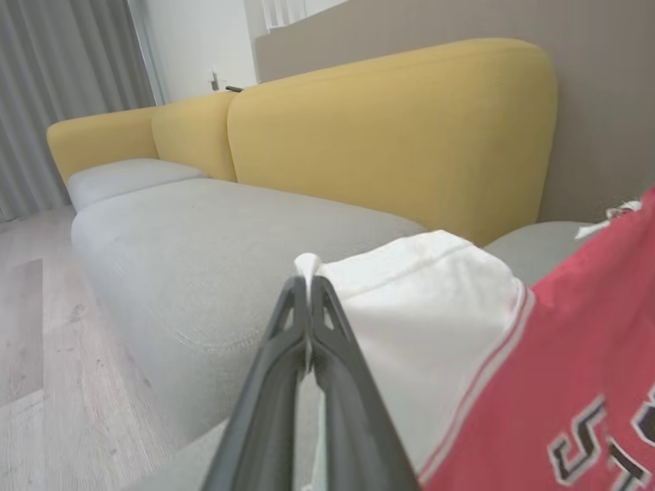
Question: At which pixel can you see a yellow backrest, and how far away, in centimeters?
Answer: (402, 130), 73.4 centimetres

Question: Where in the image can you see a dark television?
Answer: no dark television in this image

